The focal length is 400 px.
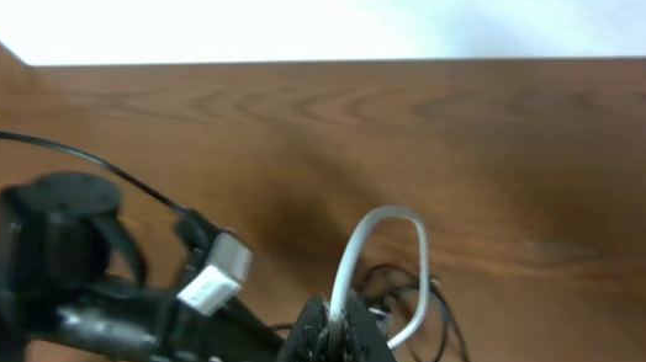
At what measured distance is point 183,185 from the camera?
2.162 ft

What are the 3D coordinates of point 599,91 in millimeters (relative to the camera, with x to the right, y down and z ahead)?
(395, -127, 567)

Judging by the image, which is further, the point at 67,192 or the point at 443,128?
the point at 443,128

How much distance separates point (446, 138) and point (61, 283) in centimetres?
50.1

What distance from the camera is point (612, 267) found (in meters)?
0.459

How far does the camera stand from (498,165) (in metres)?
0.550

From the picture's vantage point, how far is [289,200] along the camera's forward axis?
60.0 centimetres

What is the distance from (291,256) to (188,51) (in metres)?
0.472

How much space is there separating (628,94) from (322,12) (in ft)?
1.498

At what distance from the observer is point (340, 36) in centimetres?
66.0

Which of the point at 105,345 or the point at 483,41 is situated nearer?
the point at 105,345

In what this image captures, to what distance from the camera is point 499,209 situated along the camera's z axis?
1.708ft

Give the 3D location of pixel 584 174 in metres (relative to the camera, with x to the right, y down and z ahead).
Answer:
(0.341, -0.009, 0.517)

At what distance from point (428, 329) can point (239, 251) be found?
0.295m

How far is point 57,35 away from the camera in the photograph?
824 millimetres

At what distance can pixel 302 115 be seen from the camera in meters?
0.672

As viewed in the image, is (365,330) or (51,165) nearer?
(365,330)
